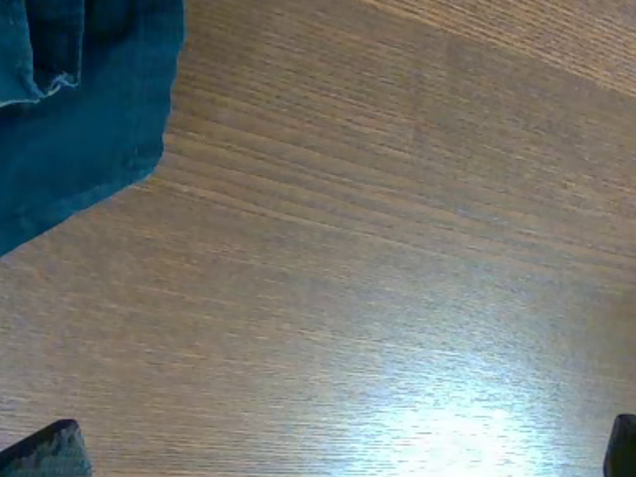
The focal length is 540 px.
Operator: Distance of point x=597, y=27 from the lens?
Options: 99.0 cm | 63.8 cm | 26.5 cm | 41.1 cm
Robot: 26.5 cm
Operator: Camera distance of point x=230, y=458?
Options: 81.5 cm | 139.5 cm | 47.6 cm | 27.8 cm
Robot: 27.8 cm
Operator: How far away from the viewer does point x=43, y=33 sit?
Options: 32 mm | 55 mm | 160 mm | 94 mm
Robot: 160 mm
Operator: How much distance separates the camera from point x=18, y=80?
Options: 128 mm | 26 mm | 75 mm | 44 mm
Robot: 128 mm
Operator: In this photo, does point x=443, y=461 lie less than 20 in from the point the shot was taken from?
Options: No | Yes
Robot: Yes
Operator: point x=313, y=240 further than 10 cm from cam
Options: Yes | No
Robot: Yes
